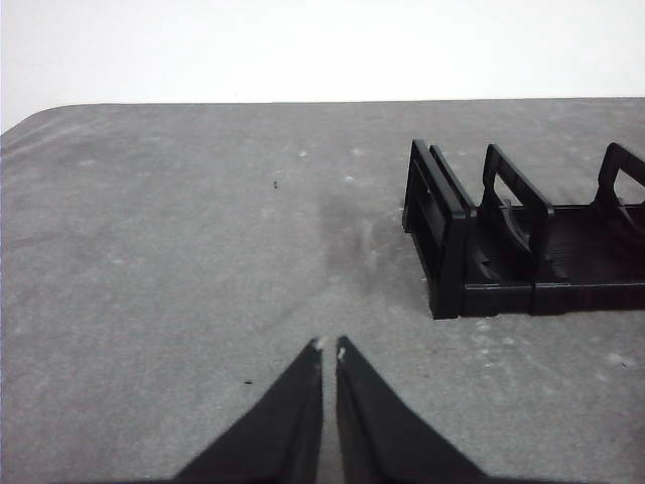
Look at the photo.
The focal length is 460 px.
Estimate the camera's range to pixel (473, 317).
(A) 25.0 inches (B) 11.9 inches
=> B
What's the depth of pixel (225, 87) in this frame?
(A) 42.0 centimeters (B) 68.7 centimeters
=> B
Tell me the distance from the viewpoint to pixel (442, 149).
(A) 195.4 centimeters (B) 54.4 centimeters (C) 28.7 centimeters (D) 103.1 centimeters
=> B
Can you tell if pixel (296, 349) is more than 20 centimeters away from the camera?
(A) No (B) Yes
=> B
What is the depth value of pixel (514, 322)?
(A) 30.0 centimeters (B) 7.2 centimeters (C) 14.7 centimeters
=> A
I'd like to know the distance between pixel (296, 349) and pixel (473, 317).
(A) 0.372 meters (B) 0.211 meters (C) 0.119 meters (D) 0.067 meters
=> C
